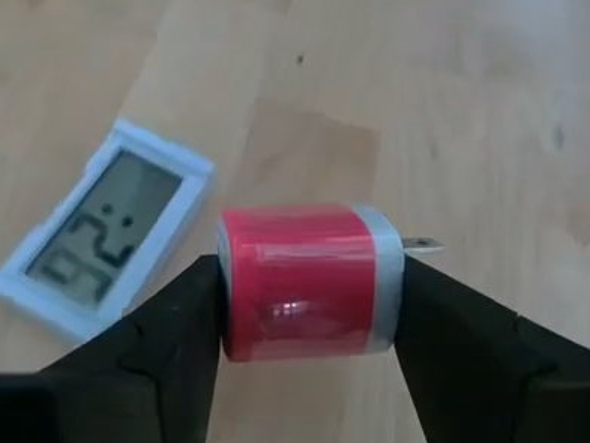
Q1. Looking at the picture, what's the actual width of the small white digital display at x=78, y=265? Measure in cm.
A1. About 2.1 centimetres across.

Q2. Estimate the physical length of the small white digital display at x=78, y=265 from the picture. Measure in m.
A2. Best guess, 0.045 metres.

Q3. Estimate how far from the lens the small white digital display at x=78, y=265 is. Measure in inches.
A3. Approximately 5.1 inches.

